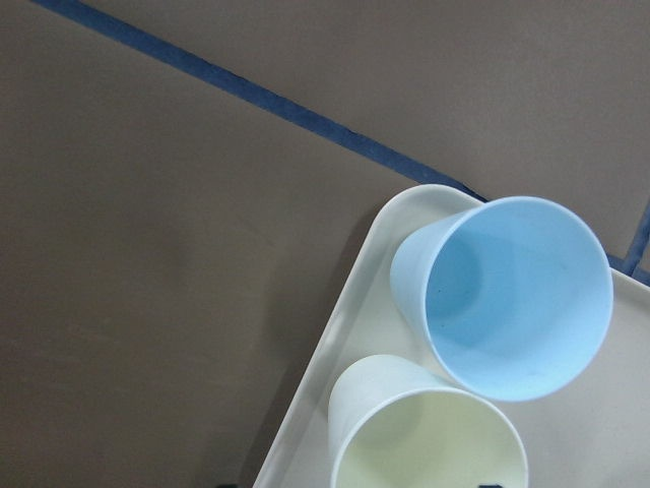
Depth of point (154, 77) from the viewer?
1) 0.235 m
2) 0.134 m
1
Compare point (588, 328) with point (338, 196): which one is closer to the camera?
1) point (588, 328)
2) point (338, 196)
1
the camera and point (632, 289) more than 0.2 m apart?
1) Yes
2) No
1
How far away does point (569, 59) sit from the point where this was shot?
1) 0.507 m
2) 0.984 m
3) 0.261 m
3
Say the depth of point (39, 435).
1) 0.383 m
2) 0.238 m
2
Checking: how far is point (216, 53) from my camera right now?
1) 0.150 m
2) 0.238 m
2
